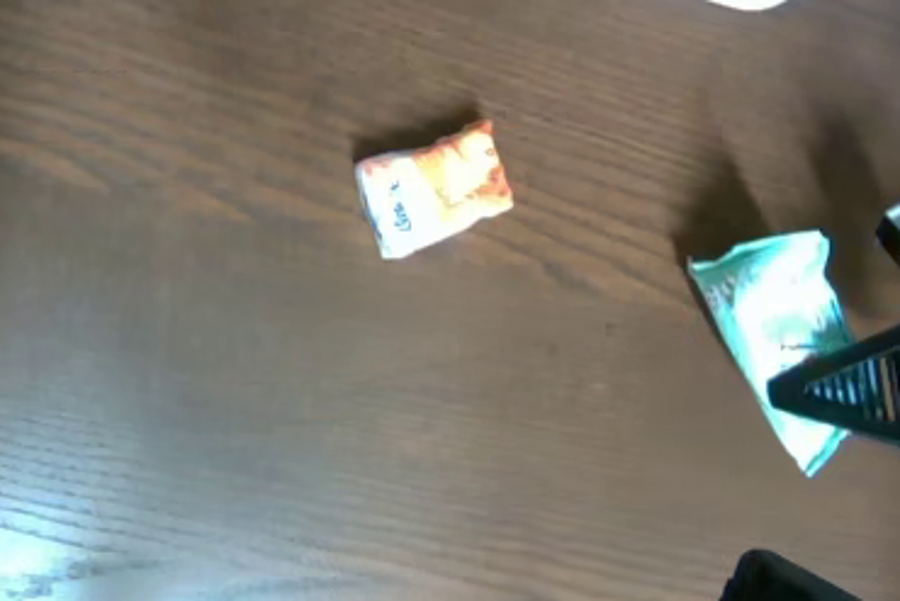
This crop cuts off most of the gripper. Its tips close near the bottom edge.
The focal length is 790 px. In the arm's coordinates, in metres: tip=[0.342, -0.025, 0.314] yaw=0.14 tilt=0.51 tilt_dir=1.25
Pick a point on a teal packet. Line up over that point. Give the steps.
Teal packet: at (767, 293)
Where the gripper would land: (186, 379)
Gap right in the picture ≈ 0.315 m
Gap up in the picture ≈ 0.048 m
Picture right, in the arm's axes = (cos(yaw), sin(yaw)) = (cos(0.14), sin(0.14)) = (0.990, 0.140)
Picture up, in the arm's axes = (-sin(yaw), cos(yaw)) = (-0.140, 0.990)
Move = gap right * picture right + gap up * picture up = 0.315 * (0.990, 0.140) + 0.048 * (-0.140, 0.990) = (0.305, 0.092) m
New position = tip + move = (0.342, -0.025) + (0.305, 0.092) = (0.647, 0.067) m
Distance to move = sqrt(0.305^2 + 0.092^2) = 0.319 m
Lined up to begin with (within 0.02 m)? 0.319 >= 0.02, so no
